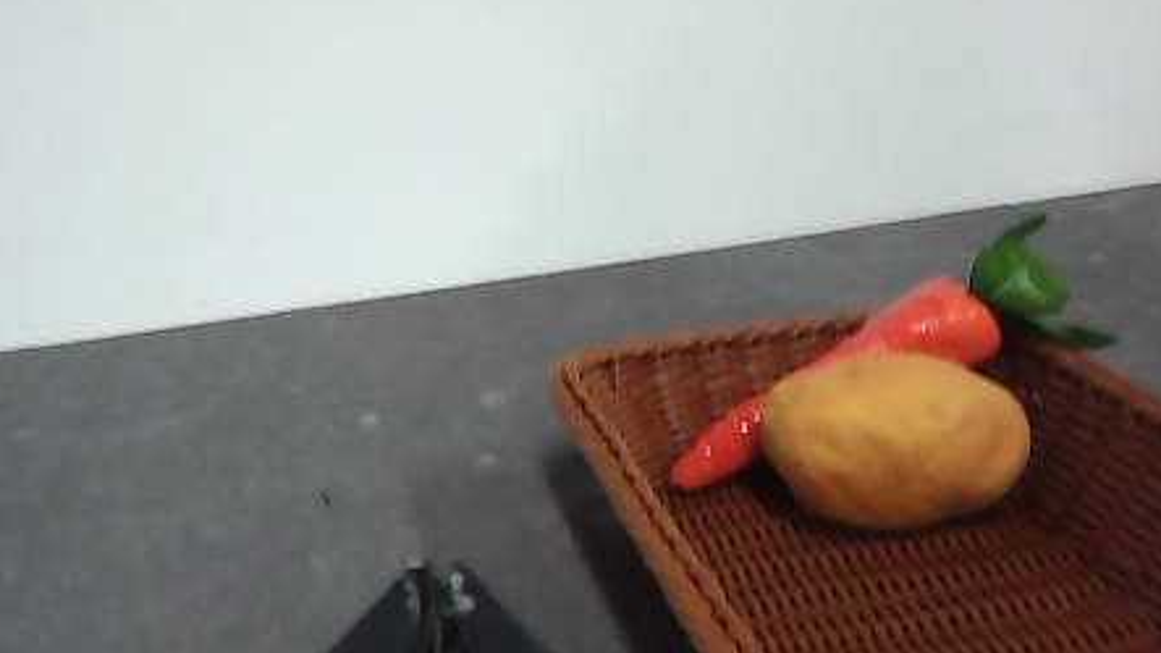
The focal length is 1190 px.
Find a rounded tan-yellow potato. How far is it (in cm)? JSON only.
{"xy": [879, 439], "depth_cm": 41.4}
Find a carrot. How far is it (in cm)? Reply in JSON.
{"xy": [936, 321], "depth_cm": 47.4}
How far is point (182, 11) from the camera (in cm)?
69.4
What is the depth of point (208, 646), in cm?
43.1
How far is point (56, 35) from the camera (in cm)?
68.7
